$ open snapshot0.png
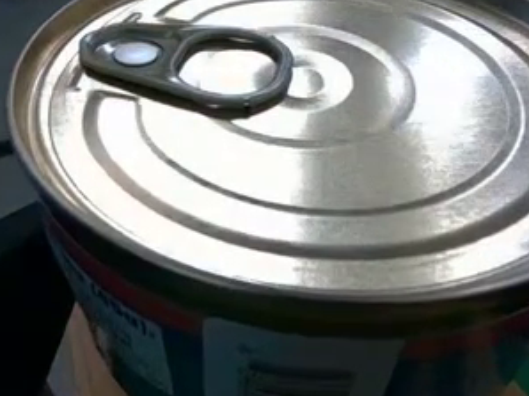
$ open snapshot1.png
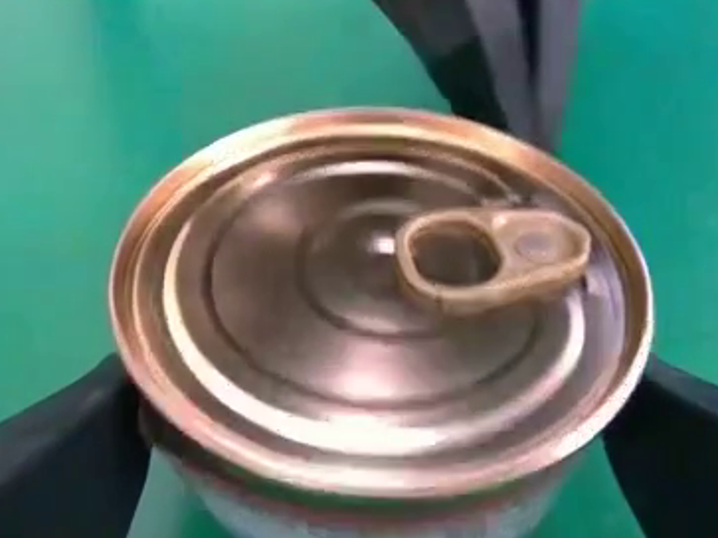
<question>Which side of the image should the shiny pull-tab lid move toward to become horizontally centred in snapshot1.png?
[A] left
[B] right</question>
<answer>A</answer>
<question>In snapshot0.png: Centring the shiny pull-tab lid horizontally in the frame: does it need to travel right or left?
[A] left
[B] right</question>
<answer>B</answer>
